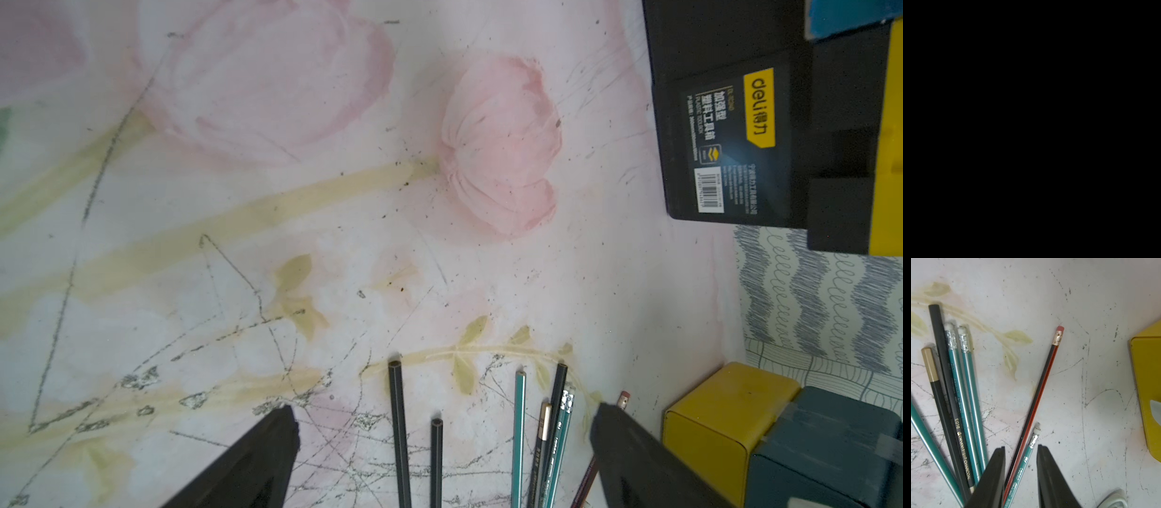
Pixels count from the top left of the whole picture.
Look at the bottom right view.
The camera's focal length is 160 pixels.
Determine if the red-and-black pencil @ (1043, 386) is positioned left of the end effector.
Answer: no
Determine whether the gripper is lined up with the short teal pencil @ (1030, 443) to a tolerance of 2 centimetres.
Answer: no
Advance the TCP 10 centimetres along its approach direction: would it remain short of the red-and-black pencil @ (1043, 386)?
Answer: no
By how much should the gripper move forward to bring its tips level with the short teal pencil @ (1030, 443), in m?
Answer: 0.05 metres
